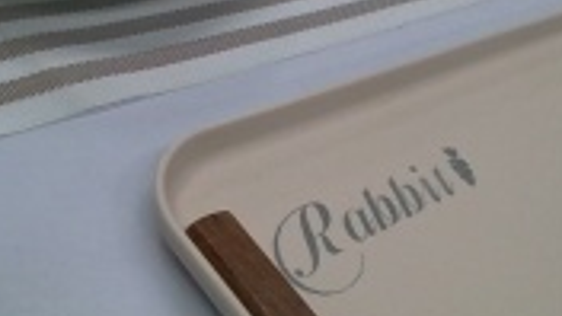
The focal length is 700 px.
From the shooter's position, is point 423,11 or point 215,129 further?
point 423,11

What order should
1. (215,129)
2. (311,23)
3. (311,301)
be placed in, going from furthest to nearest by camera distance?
(311,23) > (215,129) > (311,301)

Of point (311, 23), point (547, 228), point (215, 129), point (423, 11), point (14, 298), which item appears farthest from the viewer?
point (423, 11)

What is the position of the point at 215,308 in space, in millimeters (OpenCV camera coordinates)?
(-19, 42, 197)

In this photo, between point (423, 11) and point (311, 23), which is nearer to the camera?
point (311, 23)

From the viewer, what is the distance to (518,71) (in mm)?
339

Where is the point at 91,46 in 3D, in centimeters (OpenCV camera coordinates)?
(-7.5, -4.4, 26.8)

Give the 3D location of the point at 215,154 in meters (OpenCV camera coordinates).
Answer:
(-0.022, -0.001, 0.234)

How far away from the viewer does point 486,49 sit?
336mm

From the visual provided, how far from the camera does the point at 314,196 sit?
23.7 cm

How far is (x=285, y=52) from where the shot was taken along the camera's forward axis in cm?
30.4

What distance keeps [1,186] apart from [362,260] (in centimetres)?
11.4

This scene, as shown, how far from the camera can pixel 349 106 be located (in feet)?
0.91

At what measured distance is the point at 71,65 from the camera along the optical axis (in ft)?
0.84

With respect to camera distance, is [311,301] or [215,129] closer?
[311,301]

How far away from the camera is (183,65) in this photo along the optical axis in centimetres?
27.7

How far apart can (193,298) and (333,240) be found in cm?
5.1

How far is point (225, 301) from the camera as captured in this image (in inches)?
7.27

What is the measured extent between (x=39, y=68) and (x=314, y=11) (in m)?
0.14

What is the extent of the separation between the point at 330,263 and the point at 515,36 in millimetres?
193

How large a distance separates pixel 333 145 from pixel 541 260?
0.266 ft

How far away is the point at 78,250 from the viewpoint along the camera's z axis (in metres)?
0.20

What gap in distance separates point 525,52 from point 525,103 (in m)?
0.05
